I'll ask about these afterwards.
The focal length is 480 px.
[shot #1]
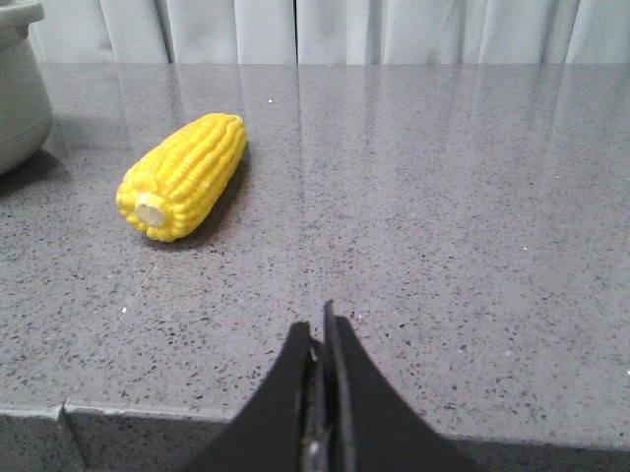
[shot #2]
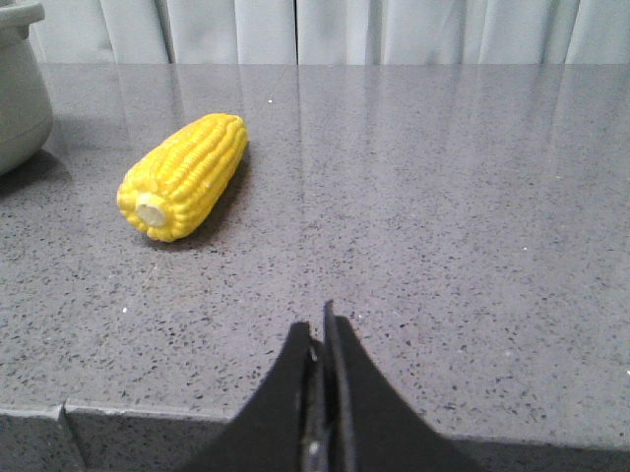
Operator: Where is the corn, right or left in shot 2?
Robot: left
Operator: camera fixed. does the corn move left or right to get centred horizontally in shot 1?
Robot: right
